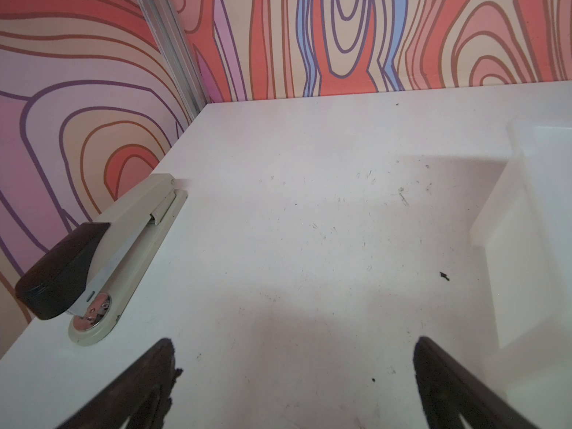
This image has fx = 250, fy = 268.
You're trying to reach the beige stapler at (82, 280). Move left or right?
Left.
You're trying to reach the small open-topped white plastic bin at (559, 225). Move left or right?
Right.
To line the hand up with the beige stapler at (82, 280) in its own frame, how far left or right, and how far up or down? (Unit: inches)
5.9 inches to the left / 1.2 inches down.
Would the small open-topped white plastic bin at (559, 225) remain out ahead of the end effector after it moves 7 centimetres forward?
Nope.
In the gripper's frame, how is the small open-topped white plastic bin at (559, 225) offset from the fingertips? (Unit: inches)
4.6 inches to the right / 1.4 inches up / 1.2 inches forward.
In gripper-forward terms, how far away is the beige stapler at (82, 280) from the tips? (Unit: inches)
3.0 inches.
